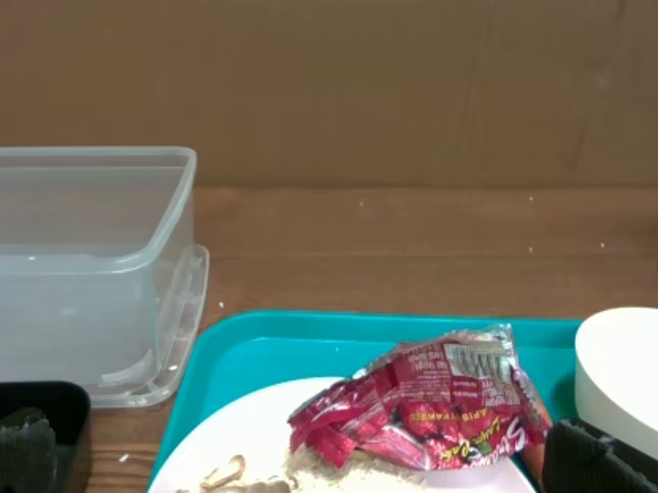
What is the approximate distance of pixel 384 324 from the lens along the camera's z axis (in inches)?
14.52

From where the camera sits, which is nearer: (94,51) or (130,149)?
(130,149)

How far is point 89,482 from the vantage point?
0.861 ft

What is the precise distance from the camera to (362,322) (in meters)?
0.37

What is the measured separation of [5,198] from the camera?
1.382 feet

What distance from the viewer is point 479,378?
244 mm

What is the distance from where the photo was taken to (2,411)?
0.27 m

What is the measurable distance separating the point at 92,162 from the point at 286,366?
8.85 inches

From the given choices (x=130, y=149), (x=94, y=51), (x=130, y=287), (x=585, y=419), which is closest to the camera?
(x=130, y=287)

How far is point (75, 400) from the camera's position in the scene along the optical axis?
0.26 m

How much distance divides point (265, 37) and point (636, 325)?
16.60 inches

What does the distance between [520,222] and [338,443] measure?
14.79 inches

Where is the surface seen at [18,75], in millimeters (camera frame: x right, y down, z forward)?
(-334, -184, 535)

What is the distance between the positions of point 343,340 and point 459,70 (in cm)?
34.3

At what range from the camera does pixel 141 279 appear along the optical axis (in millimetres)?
268

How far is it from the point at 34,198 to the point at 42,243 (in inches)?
1.76

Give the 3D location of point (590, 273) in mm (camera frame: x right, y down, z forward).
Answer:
(231, 24, 467)

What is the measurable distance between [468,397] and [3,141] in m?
0.58

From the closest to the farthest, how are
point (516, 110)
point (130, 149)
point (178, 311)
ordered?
1. point (178, 311)
2. point (130, 149)
3. point (516, 110)

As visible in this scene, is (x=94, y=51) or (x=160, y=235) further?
(x=94, y=51)

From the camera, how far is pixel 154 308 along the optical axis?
0.939 feet

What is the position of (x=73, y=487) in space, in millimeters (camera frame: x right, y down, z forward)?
(-122, 115, 236)
